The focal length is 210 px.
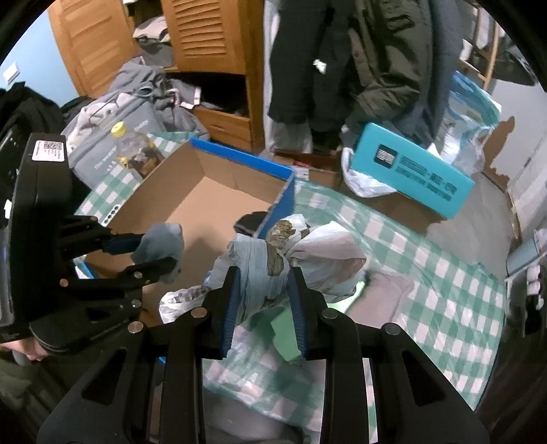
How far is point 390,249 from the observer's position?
0.34 metres

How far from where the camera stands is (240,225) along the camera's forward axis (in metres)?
0.36

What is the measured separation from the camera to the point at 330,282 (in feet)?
0.45

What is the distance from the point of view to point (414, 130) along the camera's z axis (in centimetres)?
40.1

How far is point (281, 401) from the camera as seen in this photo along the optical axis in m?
0.22

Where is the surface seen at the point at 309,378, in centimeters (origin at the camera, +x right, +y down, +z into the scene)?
(6.7, 23.7, 24.6)

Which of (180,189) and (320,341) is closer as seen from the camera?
(320,341)

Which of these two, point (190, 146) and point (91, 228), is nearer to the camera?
point (91, 228)

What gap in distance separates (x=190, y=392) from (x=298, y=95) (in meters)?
0.61

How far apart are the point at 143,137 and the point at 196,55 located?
0.57 meters

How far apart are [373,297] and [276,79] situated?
0.57m

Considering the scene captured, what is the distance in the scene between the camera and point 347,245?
13.7 cm

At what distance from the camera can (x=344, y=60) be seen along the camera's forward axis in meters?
0.38

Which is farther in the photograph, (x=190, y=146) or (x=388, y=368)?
(x=190, y=146)

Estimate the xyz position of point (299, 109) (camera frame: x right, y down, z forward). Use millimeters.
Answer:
(97, -315, 531)

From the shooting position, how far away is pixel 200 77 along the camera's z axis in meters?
0.89

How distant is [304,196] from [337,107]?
31.2 cm
